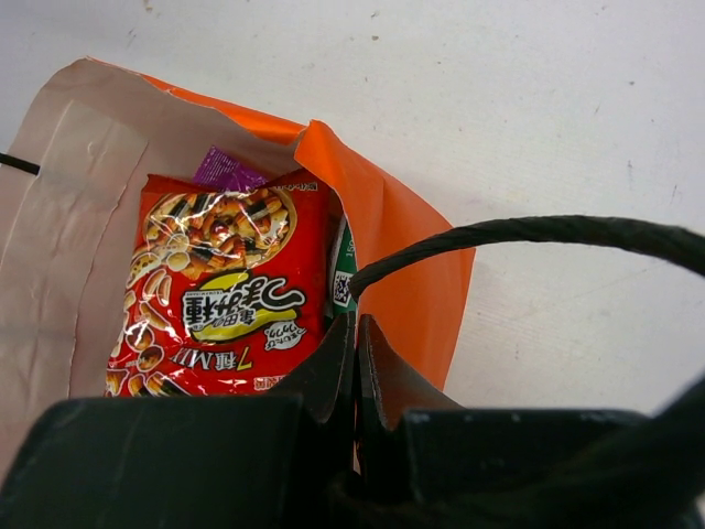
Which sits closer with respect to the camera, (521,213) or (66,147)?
(66,147)

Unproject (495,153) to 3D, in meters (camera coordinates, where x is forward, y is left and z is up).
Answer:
(0.400, -0.124, 0.109)

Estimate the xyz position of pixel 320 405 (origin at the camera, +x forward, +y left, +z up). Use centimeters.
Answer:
(7.5, 0.7, -2.3)

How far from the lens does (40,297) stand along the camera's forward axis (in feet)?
0.679

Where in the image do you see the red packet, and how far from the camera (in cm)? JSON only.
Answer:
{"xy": [221, 289], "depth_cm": 19.1}

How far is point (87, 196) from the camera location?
8.50 inches

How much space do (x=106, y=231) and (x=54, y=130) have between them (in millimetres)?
54

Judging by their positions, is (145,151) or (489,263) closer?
(145,151)

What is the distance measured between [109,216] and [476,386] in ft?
0.975

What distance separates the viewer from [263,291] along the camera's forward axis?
0.621ft

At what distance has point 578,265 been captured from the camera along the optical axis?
0.373 meters

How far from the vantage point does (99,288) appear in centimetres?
22.8

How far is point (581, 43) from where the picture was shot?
0.409 metres

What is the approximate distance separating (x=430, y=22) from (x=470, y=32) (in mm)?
42

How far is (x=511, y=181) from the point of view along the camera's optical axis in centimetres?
39.4

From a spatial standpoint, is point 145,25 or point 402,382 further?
point 145,25

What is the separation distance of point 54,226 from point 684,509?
0.250 metres

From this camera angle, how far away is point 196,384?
0.178 metres

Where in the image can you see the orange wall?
(410, 236)
